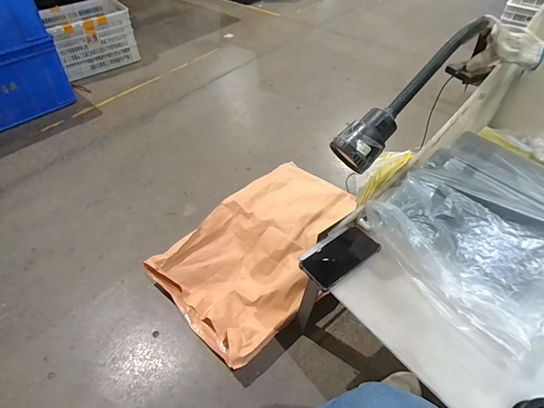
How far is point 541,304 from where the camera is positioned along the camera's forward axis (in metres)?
0.556

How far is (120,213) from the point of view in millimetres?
1223

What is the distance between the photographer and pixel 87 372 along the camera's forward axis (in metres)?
0.864

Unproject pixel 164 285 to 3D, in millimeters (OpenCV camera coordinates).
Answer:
(-325, 246, 984)

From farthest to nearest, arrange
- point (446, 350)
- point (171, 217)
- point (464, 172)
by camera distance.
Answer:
point (171, 217) > point (464, 172) > point (446, 350)

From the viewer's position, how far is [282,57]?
6.956 feet

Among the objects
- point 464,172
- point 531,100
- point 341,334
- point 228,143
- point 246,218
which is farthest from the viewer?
point 228,143

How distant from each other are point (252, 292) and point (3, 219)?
3.378ft

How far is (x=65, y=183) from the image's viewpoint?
130.0 cm

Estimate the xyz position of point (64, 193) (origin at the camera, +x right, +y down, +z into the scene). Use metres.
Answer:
(-0.814, -0.042, 1.259)

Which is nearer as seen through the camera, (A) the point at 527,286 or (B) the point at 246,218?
(A) the point at 527,286

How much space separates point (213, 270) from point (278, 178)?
40.6cm

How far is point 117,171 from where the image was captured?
1.344 metres

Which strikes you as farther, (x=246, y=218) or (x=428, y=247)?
(x=246, y=218)

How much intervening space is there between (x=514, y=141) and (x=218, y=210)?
820mm

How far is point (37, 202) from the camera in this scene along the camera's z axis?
1227 mm

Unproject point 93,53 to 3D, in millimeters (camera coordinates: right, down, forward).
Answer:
(-1032, -869, 1865)

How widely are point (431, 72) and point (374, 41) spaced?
176.3cm

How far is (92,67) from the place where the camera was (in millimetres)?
1928

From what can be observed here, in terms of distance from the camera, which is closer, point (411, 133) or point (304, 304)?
point (304, 304)

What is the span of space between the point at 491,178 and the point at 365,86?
1.294 m

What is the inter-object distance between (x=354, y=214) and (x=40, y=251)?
1065 millimetres

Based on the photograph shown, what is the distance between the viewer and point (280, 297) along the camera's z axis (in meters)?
0.960
